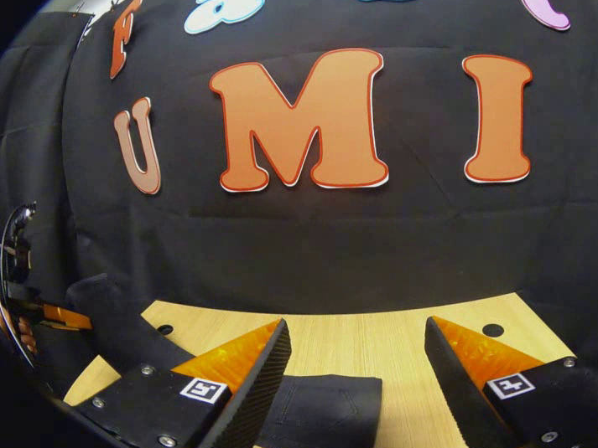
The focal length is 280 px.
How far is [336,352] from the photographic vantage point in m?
0.52

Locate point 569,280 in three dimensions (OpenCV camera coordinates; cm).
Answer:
(76.4, 21.7, 46.4)

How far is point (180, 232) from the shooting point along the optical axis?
645 mm

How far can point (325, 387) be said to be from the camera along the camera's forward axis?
15.90 inches

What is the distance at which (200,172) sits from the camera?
0.56 metres

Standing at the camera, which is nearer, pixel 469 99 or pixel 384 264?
pixel 469 99

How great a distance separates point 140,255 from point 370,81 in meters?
0.81

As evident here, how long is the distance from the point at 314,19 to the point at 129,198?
690 mm

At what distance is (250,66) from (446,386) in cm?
58.4

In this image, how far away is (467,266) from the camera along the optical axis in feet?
1.72

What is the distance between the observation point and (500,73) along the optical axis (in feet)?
1.08

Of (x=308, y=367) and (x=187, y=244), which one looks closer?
(x=308, y=367)

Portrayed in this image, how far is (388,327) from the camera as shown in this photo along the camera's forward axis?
0.56m

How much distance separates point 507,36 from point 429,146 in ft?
1.16

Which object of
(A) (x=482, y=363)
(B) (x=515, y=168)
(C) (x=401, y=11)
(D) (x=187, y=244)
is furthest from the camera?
(D) (x=187, y=244)

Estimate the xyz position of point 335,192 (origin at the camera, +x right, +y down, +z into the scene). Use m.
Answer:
(0.068, -0.069, 0.507)

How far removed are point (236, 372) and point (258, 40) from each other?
580 millimetres

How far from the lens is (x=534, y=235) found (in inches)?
17.94

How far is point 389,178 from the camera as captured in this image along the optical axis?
1.551 feet

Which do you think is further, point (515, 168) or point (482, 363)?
point (515, 168)

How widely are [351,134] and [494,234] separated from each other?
1.311ft

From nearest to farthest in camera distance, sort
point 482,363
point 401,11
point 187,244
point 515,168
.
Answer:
point 482,363
point 401,11
point 515,168
point 187,244

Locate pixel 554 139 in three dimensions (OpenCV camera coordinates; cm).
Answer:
(53.6, -20.2, 34.8)
